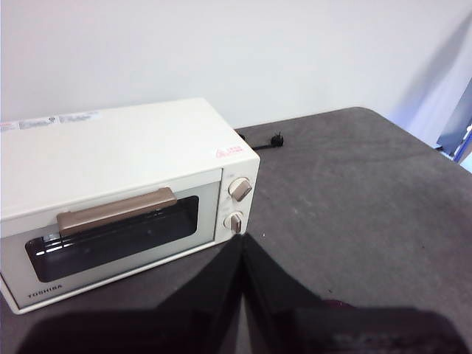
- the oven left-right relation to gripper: left
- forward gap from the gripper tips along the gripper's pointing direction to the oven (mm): 274
